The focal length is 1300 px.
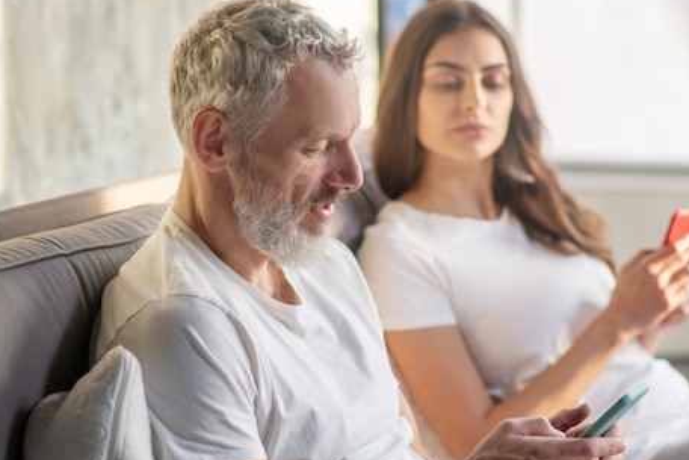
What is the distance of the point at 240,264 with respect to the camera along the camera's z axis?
1.60m

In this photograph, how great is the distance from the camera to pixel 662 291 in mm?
2283

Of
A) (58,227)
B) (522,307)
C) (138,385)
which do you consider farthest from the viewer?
(522,307)

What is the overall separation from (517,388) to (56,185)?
3.02ft

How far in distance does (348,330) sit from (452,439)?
493 mm

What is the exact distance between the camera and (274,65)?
4.95 feet

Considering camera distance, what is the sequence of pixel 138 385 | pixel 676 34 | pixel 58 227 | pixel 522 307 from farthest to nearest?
pixel 676 34
pixel 522 307
pixel 58 227
pixel 138 385

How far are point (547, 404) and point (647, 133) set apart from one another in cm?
191

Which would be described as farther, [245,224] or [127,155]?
[127,155]

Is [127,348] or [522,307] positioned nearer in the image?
[127,348]

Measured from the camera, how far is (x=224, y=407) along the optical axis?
1.41 meters

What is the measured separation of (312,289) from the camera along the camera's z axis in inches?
68.3

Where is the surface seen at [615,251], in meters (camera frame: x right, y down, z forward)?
(0.78, 0.06, 3.70)

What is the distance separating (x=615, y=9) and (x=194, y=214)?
251 centimetres

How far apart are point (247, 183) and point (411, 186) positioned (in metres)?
0.93

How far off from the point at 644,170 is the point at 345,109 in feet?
8.13

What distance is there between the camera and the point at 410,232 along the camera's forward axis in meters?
2.28

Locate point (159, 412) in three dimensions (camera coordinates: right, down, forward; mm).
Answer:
(-198, 195, 1394)

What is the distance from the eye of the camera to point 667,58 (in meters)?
3.77

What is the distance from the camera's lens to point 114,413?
1.33 m

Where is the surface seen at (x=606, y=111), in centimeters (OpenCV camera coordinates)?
(79, -36, 390)

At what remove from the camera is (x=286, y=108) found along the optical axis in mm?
1529

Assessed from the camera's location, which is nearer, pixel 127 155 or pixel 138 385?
pixel 138 385
